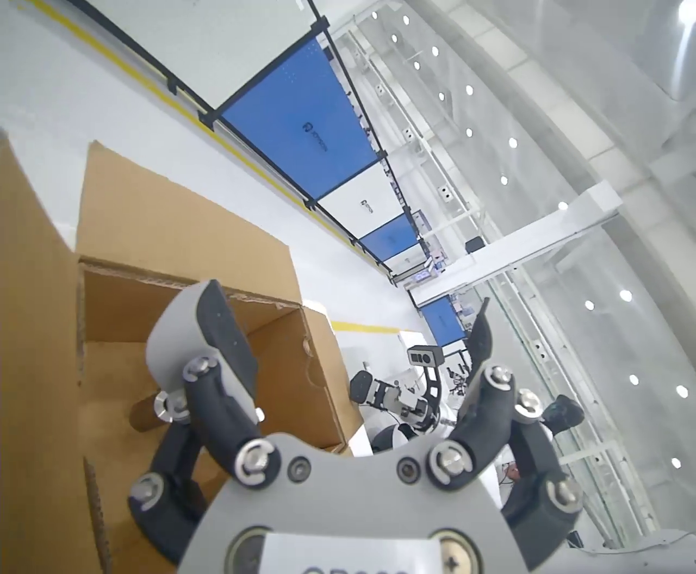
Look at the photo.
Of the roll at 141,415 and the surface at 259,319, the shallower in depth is the roll at 141,415.
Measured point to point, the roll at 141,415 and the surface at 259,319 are 0.6 ft apart.
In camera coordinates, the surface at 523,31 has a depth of 13.3 ft.
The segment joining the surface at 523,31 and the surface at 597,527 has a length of 32.9 ft.
